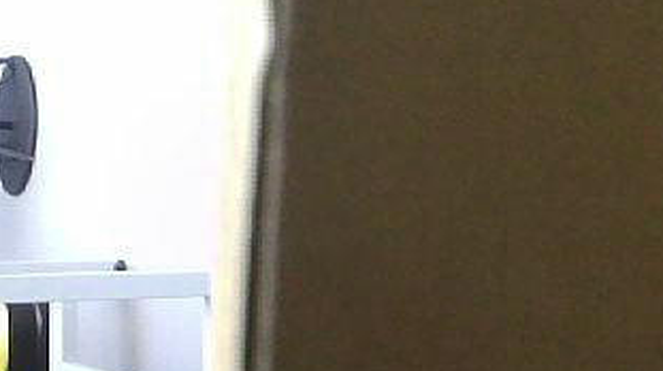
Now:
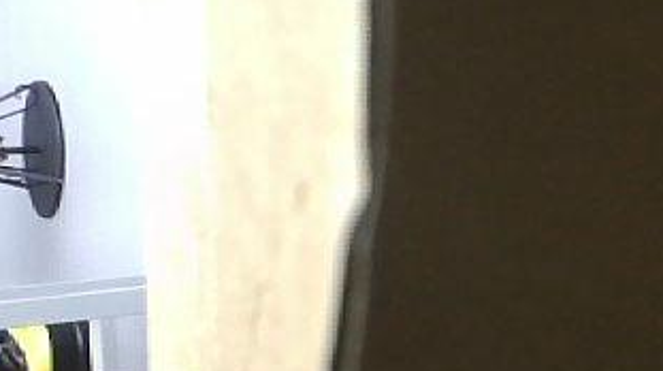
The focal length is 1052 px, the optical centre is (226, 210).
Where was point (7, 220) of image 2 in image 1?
out of view
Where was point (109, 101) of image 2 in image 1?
[89, 82]
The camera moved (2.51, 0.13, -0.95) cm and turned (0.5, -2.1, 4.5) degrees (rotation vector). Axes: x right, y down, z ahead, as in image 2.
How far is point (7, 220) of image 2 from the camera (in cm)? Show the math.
Same point in image 1: out of view, so can't triangulate
Estimated depth ≈ 374.0 cm
